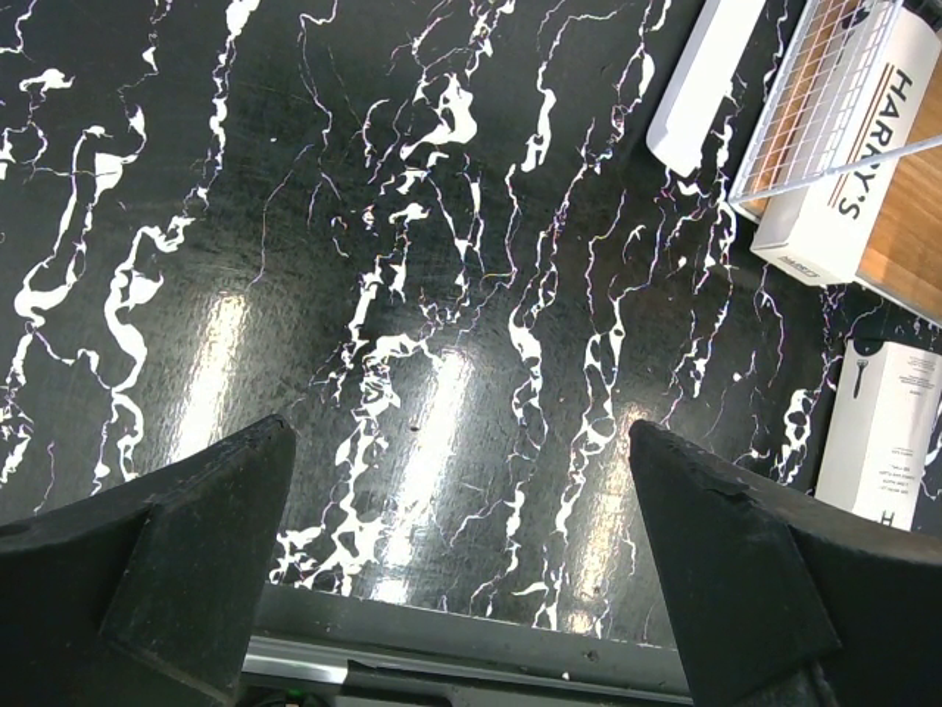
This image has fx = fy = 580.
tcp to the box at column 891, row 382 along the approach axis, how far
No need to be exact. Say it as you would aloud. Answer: Sixteen centimetres.
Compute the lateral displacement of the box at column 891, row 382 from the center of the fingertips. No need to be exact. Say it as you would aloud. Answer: Twenty-eight centimetres to the right.
